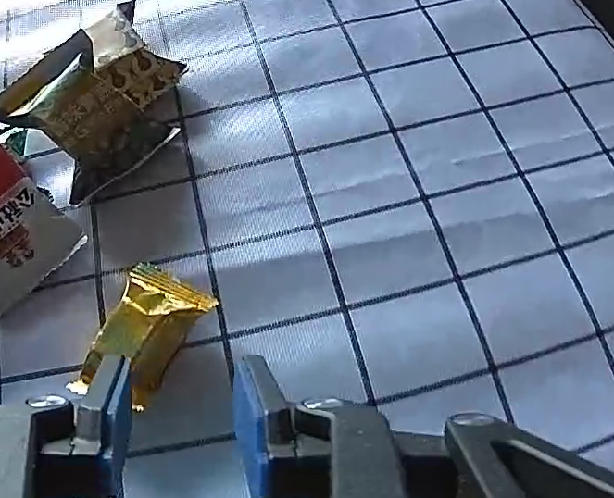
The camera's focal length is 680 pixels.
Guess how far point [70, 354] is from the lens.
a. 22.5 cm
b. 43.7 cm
a.
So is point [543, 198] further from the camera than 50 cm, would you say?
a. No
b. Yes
a.
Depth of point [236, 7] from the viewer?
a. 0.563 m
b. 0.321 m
b.
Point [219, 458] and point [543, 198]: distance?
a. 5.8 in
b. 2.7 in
a.
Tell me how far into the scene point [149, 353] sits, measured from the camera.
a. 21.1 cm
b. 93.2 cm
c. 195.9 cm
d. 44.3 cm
a.
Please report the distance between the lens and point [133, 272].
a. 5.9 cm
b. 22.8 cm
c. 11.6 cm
b.
